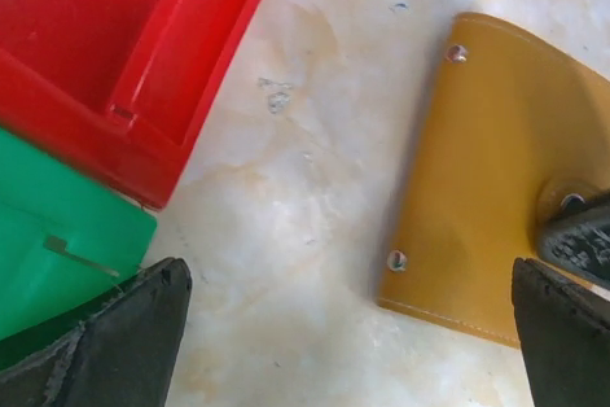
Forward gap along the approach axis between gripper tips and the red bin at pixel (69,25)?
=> Approximately 2.2 inches.
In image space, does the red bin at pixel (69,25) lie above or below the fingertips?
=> Above.
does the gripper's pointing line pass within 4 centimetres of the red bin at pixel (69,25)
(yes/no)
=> No.
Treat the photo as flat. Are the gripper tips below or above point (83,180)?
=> Below.
